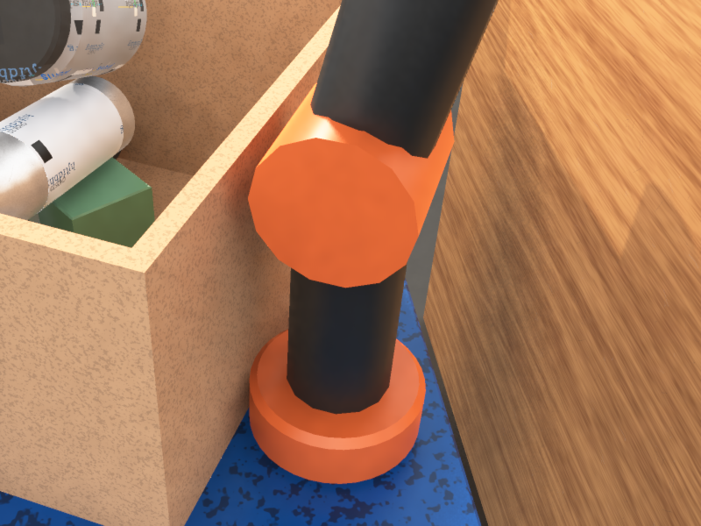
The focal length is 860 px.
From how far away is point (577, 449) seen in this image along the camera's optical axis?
2.938 ft

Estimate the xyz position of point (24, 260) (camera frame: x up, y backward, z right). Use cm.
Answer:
(0.1, -32.0, -12.1)

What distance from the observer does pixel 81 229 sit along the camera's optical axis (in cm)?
51.5

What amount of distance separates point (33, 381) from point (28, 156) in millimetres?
150

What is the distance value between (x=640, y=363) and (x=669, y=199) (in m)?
0.151

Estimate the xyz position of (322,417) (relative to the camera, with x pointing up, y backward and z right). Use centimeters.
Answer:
(-7.8, -43.4, -1.4)

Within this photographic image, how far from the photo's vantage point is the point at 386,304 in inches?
15.77

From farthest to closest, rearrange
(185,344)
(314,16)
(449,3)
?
(314,16)
(185,344)
(449,3)

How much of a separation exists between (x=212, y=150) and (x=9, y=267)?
12.57 inches

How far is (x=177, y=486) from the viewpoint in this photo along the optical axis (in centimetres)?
39.6

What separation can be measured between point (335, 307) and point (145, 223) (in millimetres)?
205

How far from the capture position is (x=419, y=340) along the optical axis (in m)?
0.534

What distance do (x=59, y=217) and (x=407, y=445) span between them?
9.78 inches

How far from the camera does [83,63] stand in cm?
48.2

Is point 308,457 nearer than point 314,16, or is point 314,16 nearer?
point 308,457

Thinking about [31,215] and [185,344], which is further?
[31,215]

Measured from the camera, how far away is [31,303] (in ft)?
1.094

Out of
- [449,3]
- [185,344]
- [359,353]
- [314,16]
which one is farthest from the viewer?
[314,16]

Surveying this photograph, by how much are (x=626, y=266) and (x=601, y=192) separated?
8.4 cm

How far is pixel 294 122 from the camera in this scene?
353 mm

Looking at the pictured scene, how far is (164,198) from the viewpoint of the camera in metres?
0.626

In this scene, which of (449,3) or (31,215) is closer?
(449,3)

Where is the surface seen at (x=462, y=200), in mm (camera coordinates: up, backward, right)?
(92, -1265, 164)
